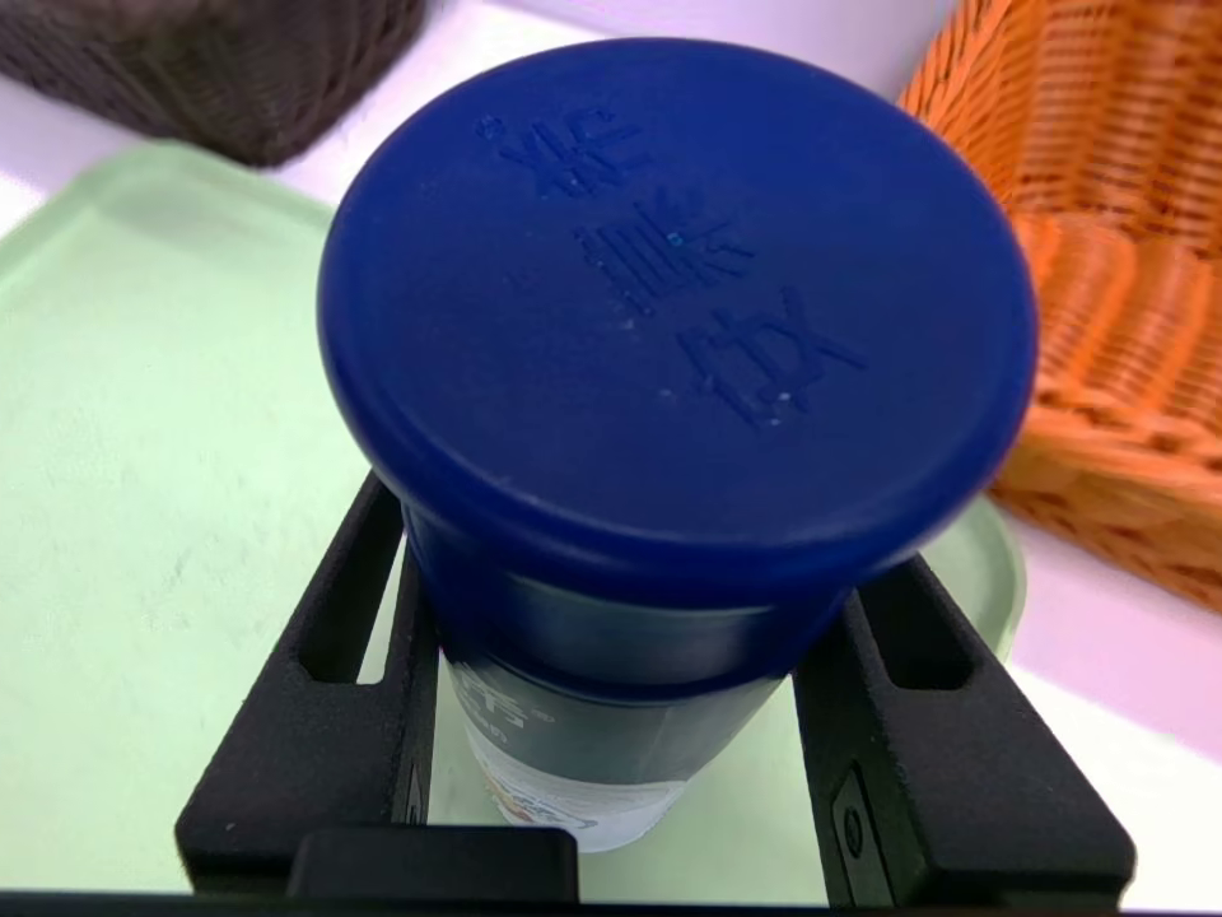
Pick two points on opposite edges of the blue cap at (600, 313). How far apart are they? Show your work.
True size ≈ 5.5 cm
Edges: (320, 281), (1034, 365)
Size in pixels = √((1034 - 320)² + (365 - 281)²) = 719 px
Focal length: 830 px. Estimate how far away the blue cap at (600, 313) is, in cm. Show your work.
Distance = focal length × true size / size in pixels = 830 × 5.5 / 719 = 6.3 cm
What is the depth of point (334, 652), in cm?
8.4
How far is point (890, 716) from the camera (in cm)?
7.2
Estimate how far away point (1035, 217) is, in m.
0.309
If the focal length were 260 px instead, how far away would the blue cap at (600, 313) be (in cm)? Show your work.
Distance = focal length × true size / size in pixels = 260 × 5.5 / 719 = 2.0 cm
